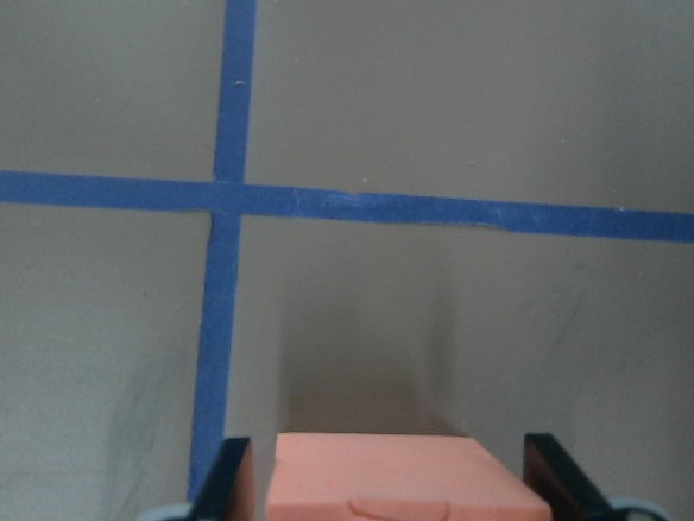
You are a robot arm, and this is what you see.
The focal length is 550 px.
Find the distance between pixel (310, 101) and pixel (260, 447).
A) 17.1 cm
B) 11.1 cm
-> B) 11.1 cm
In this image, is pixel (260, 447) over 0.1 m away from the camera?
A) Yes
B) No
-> A) Yes
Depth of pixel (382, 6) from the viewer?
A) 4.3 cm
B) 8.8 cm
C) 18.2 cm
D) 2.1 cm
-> C) 18.2 cm
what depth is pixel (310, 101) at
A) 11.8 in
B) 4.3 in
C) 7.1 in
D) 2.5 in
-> C) 7.1 in
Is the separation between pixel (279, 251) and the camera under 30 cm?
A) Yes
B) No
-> A) Yes
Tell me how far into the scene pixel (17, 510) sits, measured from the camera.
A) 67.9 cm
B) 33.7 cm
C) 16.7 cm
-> C) 16.7 cm
